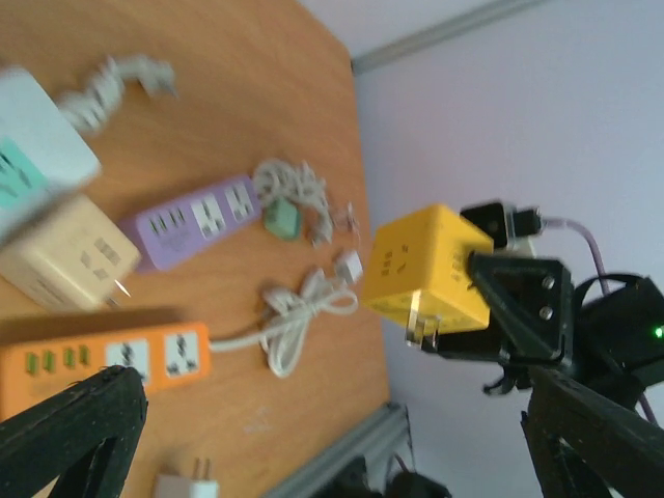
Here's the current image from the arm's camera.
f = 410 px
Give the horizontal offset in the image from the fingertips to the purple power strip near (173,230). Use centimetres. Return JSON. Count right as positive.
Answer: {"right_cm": -13.9}
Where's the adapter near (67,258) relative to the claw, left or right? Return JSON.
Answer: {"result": "left"}
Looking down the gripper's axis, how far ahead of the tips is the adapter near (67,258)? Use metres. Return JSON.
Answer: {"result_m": 0.145}
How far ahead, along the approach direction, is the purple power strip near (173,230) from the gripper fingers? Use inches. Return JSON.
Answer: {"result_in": 9.8}
